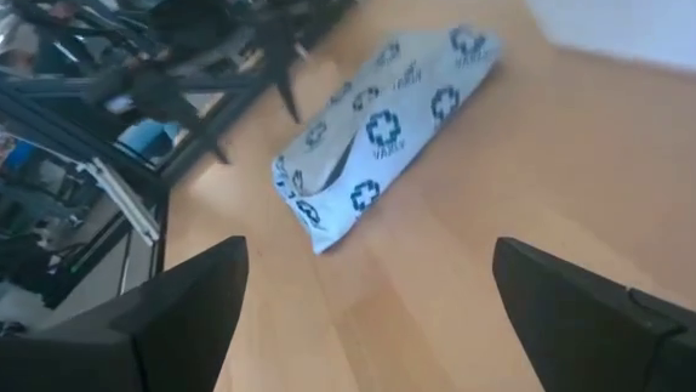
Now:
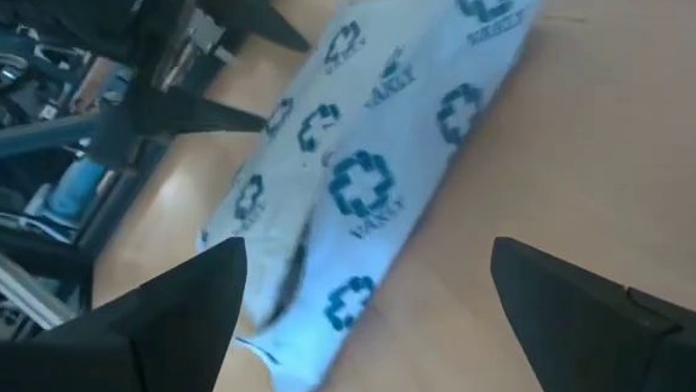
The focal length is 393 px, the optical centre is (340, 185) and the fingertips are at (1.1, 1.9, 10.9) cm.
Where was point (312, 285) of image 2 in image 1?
[346, 176]
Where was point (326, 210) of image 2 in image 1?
[362, 138]
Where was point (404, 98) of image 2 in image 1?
[414, 88]
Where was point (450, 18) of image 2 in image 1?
[446, 50]
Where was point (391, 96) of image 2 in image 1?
[407, 86]
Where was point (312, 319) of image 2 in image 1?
[343, 196]
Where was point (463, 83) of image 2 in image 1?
[449, 84]
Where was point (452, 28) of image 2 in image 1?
[447, 55]
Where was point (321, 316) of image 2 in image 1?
[349, 197]
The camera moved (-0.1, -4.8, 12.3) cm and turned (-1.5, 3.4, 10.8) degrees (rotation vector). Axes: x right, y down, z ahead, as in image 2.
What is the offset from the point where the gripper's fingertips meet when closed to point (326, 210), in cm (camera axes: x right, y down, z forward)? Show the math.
In image 1: (362, 138)
Lens distortion: small
Without the rotation = (362, 138) rotated by (1.5, -3.4, -10.8) degrees = (329, 127)
Parallax in y = 127 - 210 = -83 px
Pixels from centre = 127 - 185 = -58 px
Depth = (focal length * move down - pixels from centre * move ahead) / parallax = (393 * (-4.8) - (-58) * 12.3) / (-83) = (-1886.4 - (-713.4)) / (-83) = -1173 / (-83) = 14.1 cm
Right of the camera = (x - centre x) * depth / focal length = (326 - 340) * 14.1 / 393 = -0.5 cm
Down from the camera = (y - centre y) * depth / focal length = (210 - 185) * 14.1 / 393 = 0.9 cm
Offset = (right, down, depth) - fingertips = (-0.5, 0.9, 14.1) - (1.1, 1.9, 10.9) = (-1.6, -1.0, 3.2) cm
Is that point where the fingertips would close? no
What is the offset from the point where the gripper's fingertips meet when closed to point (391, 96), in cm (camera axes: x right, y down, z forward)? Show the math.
In image 1: (407, 86)
Lens distortion: small
Without the rotation = (407, 86) rotated by (1.5, -3.4, -10.8) degrees = (363, 67)
Parallax in y = 67 - 96 = -29 px
Pixels from centre = 67 - 185 = -118 px
Depth = (focal length * move down - pixels from centre * move ahead) / parallax = (393 * (-4.8) - (-118) * 12.3) / (-29) = (-1886.4 - (-1451.4)) / (-29) = -435 / (-29) = 15.0 cm
Right of the camera = (x - centre x) * depth / focal length = (391 - 340) * 15.0 / 393 = 1.9 cm
Down from the camera = (y - centre y) * depth / focal length = (96 - 185) * 15.0 / 393 = -3.4 cm
Offset = (right, down, depth) - fingertips = (1.9, -3.4, 15.0) - (1.1, 1.9, 10.9) = (0.8, -5.3, 4.1) cm
Is that point where the fingertips would close? no
